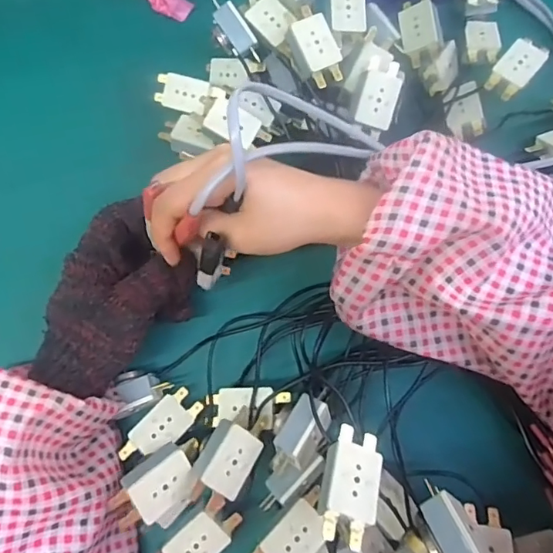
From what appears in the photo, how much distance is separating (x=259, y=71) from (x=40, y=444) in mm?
305

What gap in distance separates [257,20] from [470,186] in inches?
8.28

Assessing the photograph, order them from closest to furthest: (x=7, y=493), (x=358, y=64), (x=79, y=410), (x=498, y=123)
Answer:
1. (x=7, y=493)
2. (x=79, y=410)
3. (x=358, y=64)
4. (x=498, y=123)

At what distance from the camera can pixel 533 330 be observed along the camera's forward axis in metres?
0.29

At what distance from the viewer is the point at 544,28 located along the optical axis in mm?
441

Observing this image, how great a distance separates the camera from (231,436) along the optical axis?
32.5 cm

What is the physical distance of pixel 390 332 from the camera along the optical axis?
0.32 meters

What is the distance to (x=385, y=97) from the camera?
1.180ft

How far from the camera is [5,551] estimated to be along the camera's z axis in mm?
288

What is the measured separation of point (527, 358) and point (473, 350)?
0.04 metres

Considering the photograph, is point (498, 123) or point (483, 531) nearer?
point (483, 531)

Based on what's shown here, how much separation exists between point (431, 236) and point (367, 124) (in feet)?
0.40

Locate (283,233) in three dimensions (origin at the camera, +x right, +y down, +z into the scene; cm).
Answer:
(0.4, -2.7, 30.8)

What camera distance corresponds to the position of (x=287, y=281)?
1.360 feet

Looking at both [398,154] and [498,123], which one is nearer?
[398,154]

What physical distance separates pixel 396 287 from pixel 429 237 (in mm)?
52

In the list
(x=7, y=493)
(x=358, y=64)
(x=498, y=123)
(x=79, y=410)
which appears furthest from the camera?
(x=498, y=123)

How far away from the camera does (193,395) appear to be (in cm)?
37.8

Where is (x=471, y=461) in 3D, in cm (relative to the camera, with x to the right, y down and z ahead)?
(14.2, 13.4, 39.3)

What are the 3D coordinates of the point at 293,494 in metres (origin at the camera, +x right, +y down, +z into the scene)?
(0.010, 0.135, 0.336)

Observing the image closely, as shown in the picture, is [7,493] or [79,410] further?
[79,410]

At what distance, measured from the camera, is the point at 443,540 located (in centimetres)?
28.9
